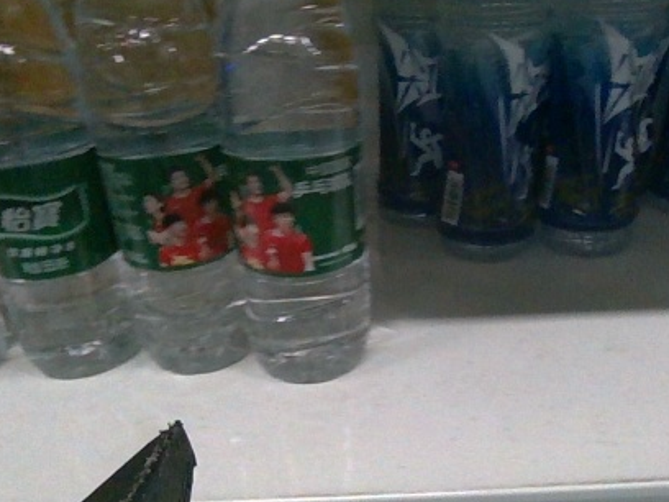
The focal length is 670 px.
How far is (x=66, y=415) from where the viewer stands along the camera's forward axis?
1.074 feet

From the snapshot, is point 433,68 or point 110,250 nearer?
point 110,250

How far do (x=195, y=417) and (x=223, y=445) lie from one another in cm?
2.6

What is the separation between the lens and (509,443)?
0.924 feet

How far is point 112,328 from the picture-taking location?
35.3 centimetres

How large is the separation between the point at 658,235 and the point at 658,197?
1.82 inches

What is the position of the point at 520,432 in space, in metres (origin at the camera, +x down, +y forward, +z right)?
(0.083, 0.288, 0.085)

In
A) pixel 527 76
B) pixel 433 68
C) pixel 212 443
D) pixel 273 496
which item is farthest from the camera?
pixel 433 68

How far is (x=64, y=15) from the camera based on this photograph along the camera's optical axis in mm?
303

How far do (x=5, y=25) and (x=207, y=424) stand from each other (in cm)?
19.1

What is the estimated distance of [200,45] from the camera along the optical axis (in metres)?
0.293

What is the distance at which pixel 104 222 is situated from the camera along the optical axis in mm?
331

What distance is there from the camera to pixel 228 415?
0.318 m

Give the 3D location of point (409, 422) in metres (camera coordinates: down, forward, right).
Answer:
(0.081, 0.301, 0.035)

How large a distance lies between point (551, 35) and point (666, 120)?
139 mm

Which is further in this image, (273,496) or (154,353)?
(154,353)

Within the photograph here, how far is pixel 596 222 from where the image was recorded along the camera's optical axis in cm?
43.2

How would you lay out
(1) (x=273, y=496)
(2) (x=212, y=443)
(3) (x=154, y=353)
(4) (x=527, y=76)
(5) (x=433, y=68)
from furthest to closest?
(5) (x=433, y=68) → (4) (x=527, y=76) → (3) (x=154, y=353) → (2) (x=212, y=443) → (1) (x=273, y=496)

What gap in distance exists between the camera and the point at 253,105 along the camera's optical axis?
281mm

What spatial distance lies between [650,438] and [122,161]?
26.3cm

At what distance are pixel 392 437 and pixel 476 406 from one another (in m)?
0.046

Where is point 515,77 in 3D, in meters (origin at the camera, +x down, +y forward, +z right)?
(-0.104, 0.398, 0.110)

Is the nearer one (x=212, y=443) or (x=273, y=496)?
(x=273, y=496)
